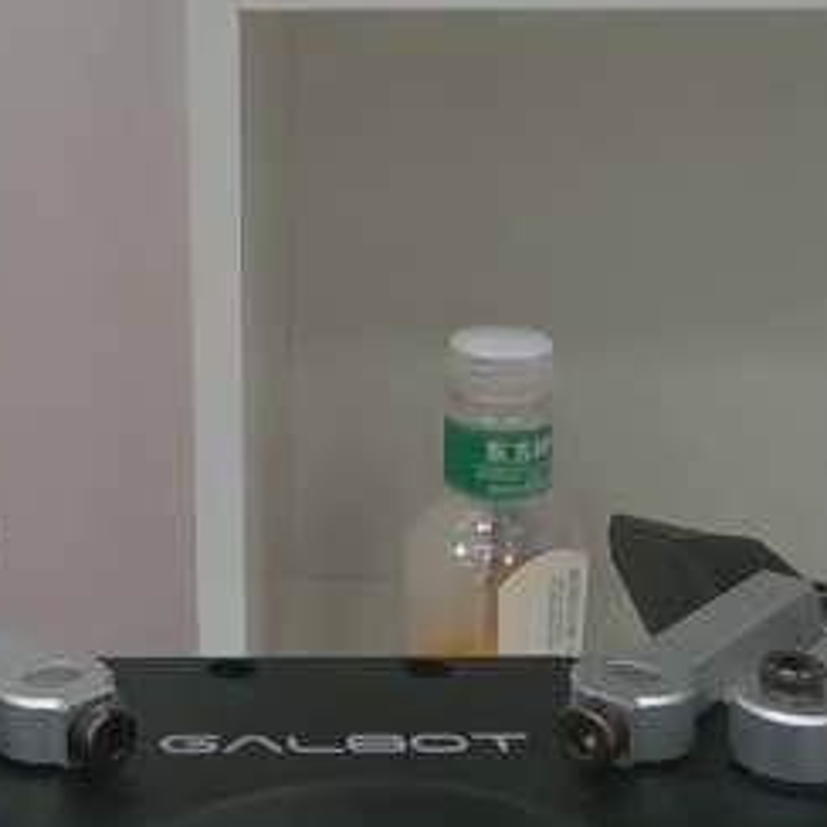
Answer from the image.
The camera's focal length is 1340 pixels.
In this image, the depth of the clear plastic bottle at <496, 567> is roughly 0.489 m.
